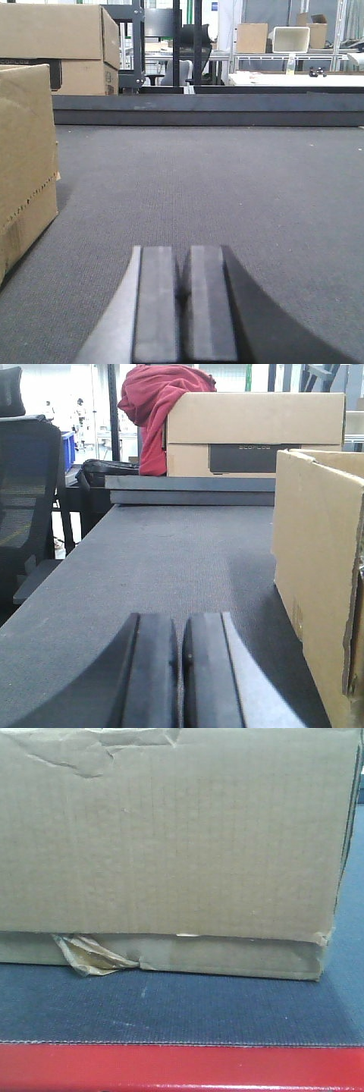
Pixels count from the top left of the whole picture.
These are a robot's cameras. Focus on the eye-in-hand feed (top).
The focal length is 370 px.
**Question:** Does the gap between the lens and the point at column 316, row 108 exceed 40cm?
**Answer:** yes

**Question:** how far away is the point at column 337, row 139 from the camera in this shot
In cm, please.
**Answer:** Roughly 84cm.

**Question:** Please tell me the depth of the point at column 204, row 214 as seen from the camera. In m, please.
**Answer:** 0.50m or so.

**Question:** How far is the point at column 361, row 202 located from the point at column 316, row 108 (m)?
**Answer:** Around 0.45m, point to point.

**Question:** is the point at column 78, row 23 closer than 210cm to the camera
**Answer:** yes

